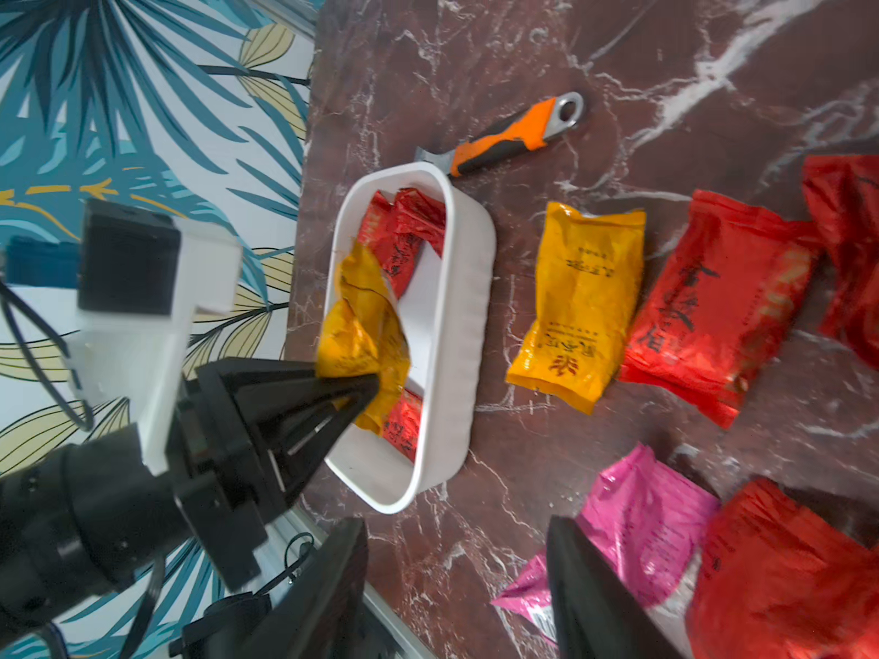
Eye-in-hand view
Prompt: Tallying items from right to left across the image, does the orange handle @ (515,135) get tallied before the pink sachet @ (647,513)?
Response: no

Prompt: A horizontal line sweeps down the photo from the top edge. Which of the pink sachet @ (647,513) or the orange handle @ (515,135) does it touch first?
Response: the orange handle

Prompt: With x increasing to the right across the image, is the x-coordinate of the orange handle @ (515,135) greater than that of the pink sachet @ (647,513)?
Response: no

Prompt: Is the claim 'the pink sachet @ (647,513) is nearer the camera than the orange handle @ (515,135)' true?
Response: yes

Prompt: Sweeping upward from the bottom border of the picture, would the orange handle @ (515,135) be reached after the pink sachet @ (647,513)?
Response: yes

Prompt: After exchanging the two side halves of this picture, would the right half contain the red tea bag @ (710,328)?
Response: no

